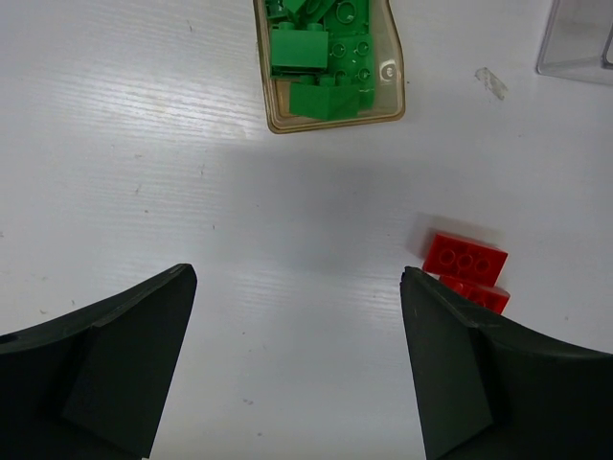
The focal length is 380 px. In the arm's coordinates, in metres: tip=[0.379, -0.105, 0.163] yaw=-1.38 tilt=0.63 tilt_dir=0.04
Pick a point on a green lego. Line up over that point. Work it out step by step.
Green lego: at (297, 50)
Going straight down, the gripper lands at: (279, 205)
Error right in the image ≈ 0.010 m
Error up in the image ≈ 0.100 m
Image right, in the arm's axes = (cos(yaw), sin(yaw)) = (cos(-1.38), sin(-1.38)) = (0.190, -0.982)
Image up, in the arm's axes = (-sin(yaw), cos(yaw)) = (0.982, 0.190)
Move = error right × image right + error up × image up = 0.010 × (0.190, -0.982) + 0.100 × (0.982, 0.190) = (0.100, 0.009) m
Goal = tip + move = (0.379, -0.105) + (0.100, 0.009) = (0.479, -0.096) m
Length of the move = √(0.100² + 0.009²) = 0.100 m
Lined up before the move (within 0.02 m)? 0.100 ≥ 0.02, so no
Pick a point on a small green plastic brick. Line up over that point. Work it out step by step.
Small green plastic brick: at (322, 103)
Going straight down, the gripper lands at: (279, 205)
Error right in the image ≈ 0.024 m
Error up in the image ≈ 0.072 m
Image right, in the arm's axes = (cos(yaw), sin(yaw)) = (cos(-1.38), sin(-1.38)) = (0.190, -0.982)
Image up, in the arm's axes = (-sin(yaw), cos(yaw)) = (0.982, 0.190)
Move = error right × image right + error up × image up = 0.024 × (0.190, -0.982) + 0.072 × (0.982, 0.190) = (0.075, -0.010) m
Goal = tip + move = (0.379, -0.105) + (0.075, -0.010) = (0.454, -0.115) m
Length of the move = √(0.075² + (-0.010)²) = 0.076 m
Lined up before the move (within 0.02 m)? 0.076 ≥ 0.02, so no
